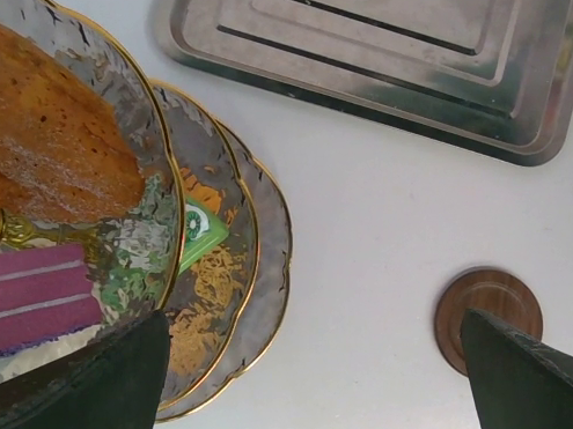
Operator: Right or left: which way to slide the gripper toward the dark coaster at (486, 289)? Reply in plain English.
Robot: From what I can see, right.
Operator: How far is it, along the gripper's heading, from the fingertips to the dark coaster at (486, 289)? In centimeters, please. Reply in plain English.
Robot: Around 15.9 cm to go.
